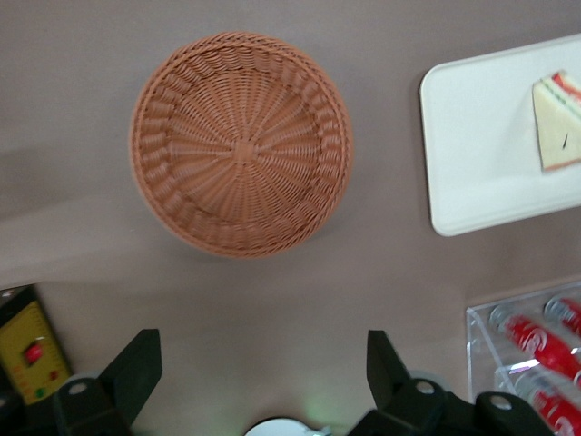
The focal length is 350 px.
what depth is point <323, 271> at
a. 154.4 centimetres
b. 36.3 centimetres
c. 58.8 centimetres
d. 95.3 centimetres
c
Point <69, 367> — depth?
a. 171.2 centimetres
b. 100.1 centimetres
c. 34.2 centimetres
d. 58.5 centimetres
d
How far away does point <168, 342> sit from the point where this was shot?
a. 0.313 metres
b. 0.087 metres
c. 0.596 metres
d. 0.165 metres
c
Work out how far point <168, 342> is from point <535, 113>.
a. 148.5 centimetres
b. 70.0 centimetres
b
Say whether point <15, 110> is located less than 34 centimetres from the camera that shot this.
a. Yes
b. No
b
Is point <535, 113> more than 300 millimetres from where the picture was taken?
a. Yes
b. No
a
